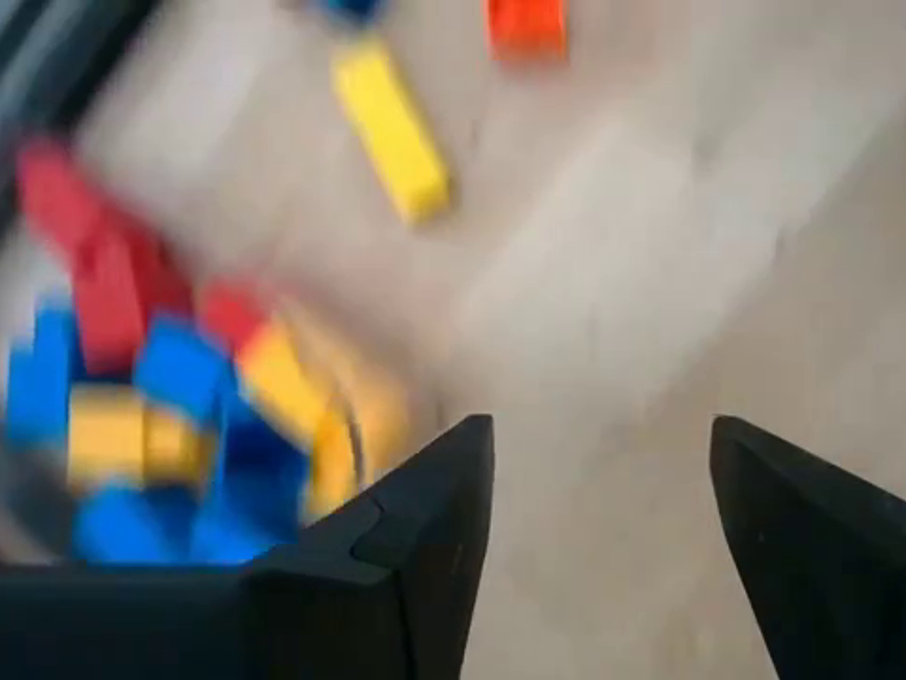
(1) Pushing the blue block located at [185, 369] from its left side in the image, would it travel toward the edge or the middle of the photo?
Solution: The middle
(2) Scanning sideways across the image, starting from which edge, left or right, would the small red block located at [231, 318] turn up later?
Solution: Right
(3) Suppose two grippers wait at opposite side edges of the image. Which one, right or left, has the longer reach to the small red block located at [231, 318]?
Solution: Right
